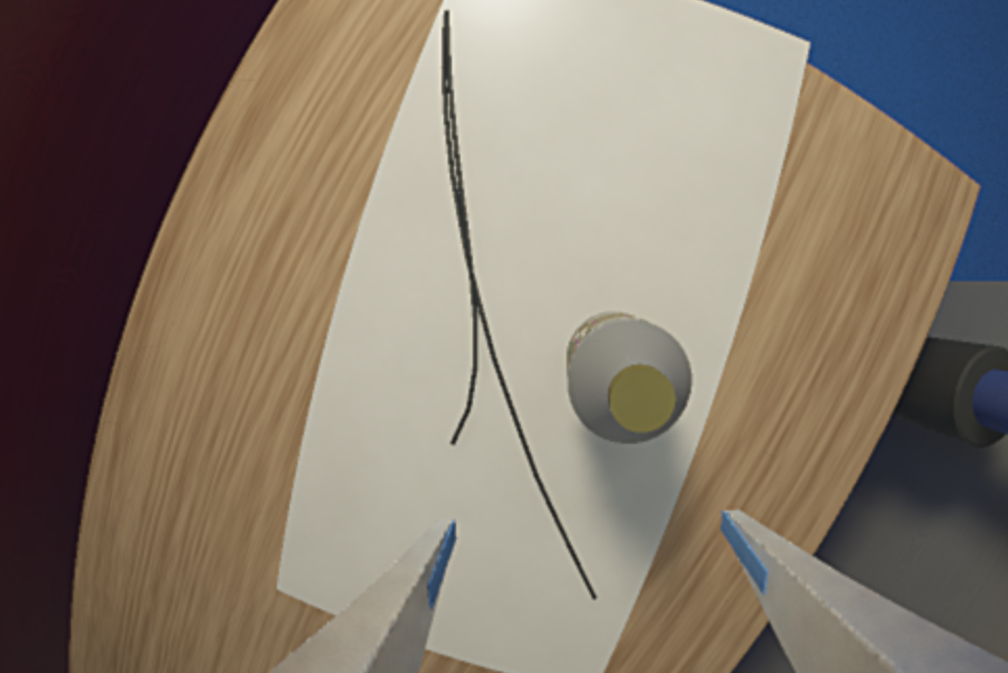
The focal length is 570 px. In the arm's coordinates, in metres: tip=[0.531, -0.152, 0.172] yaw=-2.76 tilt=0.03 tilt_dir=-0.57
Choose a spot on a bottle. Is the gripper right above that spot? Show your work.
Bottle: at (634, 386)
Where the gripper would land: (573, 385)
Error right in the picture: about 0.024 m
Error up in the picture: about 0.026 m
Picture right, in the arm's axes = (cos(yaw), sin(yaw)) = (cos(-2.76), sin(-2.76)) = (-0.928, -0.372)
Picture up, in the arm's axes = (-sin(yaw), cos(yaw)) = (0.372, -0.928)
Move = error right * picture right + error up * picture up = 0.024 * (-0.928, -0.372) + 0.026 * (0.372, -0.928) = (-0.013, -0.033) m
Target = tip + move = (0.531, -0.152) + (-0.013, -0.033) = (0.518, -0.185) m
Distance to move = sqrt((-0.013)^2 + (-0.033)^2) = 0.035 m
Lined up (within 0.02 m)? 0.035 >= 0.02, so no
